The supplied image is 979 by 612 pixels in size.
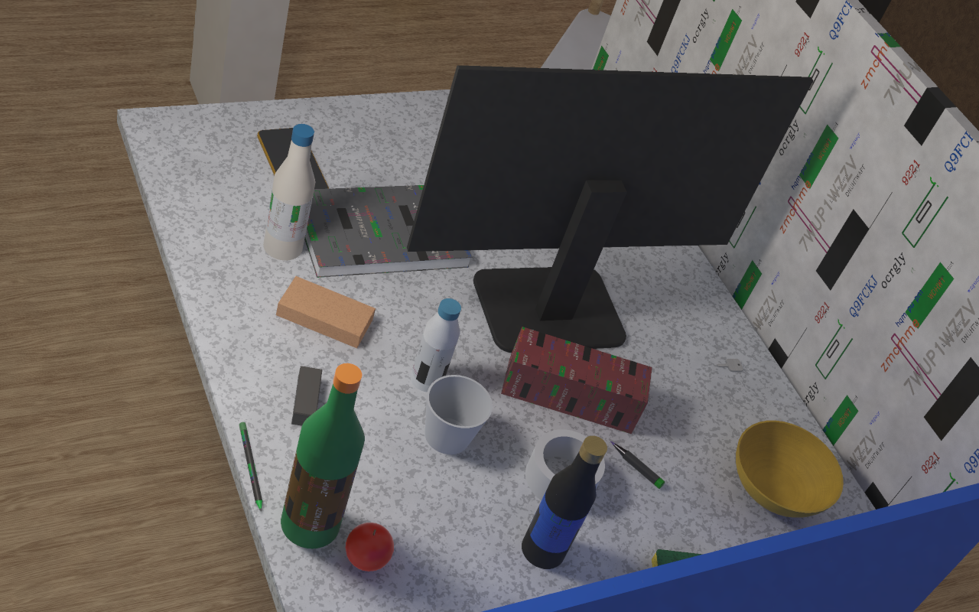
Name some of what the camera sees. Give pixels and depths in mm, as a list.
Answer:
- pen (251, 464): 1647 mm
- cup (456, 409): 1778 mm

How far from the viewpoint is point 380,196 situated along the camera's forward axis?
2041 millimetres

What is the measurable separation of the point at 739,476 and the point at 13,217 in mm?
1747

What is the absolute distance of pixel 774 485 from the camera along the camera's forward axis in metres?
1.85

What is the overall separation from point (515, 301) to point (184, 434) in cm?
85.9

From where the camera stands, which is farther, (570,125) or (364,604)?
(570,125)

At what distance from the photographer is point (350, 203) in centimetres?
201.4

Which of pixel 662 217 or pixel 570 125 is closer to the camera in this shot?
pixel 570 125

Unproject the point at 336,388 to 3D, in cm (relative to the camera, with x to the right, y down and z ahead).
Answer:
(-17.1, 9.2, 141.2)

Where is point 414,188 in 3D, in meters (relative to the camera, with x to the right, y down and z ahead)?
(-0.122, -0.192, 2.075)

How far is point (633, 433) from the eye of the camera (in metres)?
1.86

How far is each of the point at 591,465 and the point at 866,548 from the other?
35.8 centimetres

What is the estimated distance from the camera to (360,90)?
3.37 meters

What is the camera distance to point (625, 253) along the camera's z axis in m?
2.13

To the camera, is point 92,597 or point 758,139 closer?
point 758,139

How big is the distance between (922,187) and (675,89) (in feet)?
1.19

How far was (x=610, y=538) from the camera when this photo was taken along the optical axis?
5.638ft

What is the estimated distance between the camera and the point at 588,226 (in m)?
1.82
